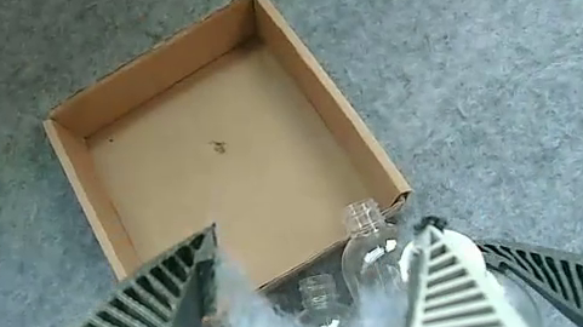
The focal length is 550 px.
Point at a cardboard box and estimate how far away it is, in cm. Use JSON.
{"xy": [245, 176], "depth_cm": 33.5}
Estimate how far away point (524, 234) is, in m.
0.297
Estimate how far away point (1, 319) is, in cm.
33.5
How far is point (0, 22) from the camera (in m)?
0.410
